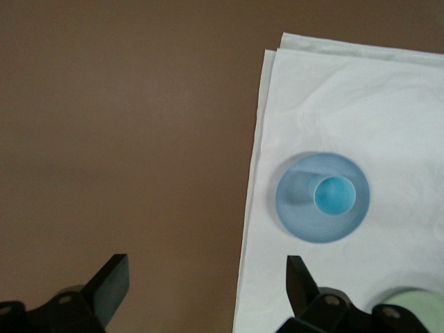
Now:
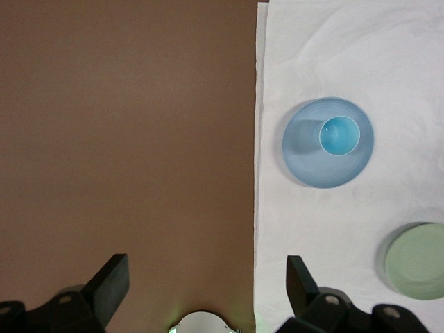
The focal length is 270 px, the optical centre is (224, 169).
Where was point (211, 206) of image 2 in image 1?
[197, 247]
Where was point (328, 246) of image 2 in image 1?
hidden
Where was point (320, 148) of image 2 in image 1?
[314, 204]
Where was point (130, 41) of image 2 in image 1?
[132, 72]
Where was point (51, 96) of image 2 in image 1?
[45, 117]
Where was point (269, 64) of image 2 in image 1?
[270, 111]
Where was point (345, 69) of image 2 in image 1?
[346, 125]
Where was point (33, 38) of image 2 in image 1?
[34, 59]
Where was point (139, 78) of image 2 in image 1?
[136, 110]
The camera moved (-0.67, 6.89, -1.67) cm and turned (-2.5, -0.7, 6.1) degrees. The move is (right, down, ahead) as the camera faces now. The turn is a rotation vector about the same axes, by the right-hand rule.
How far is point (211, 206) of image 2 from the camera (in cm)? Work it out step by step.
In image 1: (197, 247)
Lens distortion: small
Without the rotation = (197, 247) rotated by (2.5, 0.7, -6.1) degrees = (208, 237)
Shift in y = 237 - 206 = 31 px
Pixels from centre = 237 - 169 = 68 px
Depth = (focal length * move down - pixels from centre * move ahead) / shift = (270 * 6.89 - 68 * (-1.67)) / 31 = (1860.3 - (-113.56)) / 31 = 1973.86 / 31 = 63.7 cm
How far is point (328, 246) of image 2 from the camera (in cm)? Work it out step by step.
In image 1: hidden, so can't triangulate
Depth by eye: about 64.9 cm
